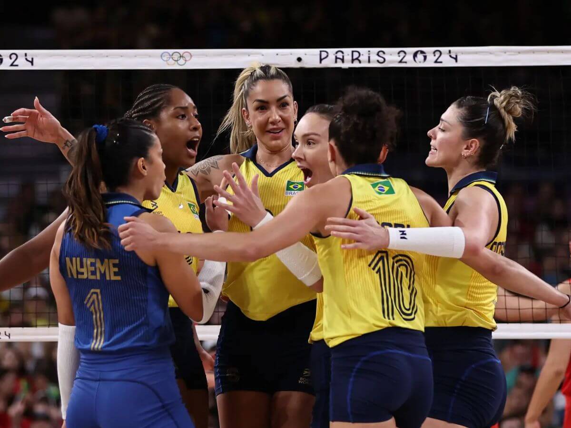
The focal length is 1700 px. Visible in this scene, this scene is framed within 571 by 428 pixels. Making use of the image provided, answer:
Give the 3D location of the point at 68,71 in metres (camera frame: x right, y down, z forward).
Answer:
(-2.91, -1.91, 22.76)

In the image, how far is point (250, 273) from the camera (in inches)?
352

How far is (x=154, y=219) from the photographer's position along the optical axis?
271 inches

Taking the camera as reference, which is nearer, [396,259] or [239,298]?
[396,259]

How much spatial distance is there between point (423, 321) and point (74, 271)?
1473mm

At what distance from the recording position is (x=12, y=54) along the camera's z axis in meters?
10.5

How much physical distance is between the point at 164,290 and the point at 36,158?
14829 millimetres

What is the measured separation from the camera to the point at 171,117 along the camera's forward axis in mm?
9130

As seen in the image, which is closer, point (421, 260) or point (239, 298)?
point (421, 260)

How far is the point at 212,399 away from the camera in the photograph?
16.6 meters

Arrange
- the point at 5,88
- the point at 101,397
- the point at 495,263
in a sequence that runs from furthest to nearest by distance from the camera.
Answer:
the point at 5,88, the point at 495,263, the point at 101,397

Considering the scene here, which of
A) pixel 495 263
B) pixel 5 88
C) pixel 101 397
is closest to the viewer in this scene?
pixel 101 397

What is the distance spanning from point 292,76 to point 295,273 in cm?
1213

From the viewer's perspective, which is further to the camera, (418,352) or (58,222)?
(58,222)

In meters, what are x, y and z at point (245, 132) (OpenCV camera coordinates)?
(-0.24, -0.48, 10.11)

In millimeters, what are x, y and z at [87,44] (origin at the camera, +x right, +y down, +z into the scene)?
(-2799, -2402, 23995)

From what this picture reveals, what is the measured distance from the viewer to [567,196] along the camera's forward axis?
2164 cm

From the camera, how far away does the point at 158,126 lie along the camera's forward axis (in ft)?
29.9

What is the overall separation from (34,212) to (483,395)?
12.8m

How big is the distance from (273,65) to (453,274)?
2.48 m

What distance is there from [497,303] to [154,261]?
571 cm

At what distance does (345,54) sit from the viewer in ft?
34.8

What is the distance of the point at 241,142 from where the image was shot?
1018 centimetres
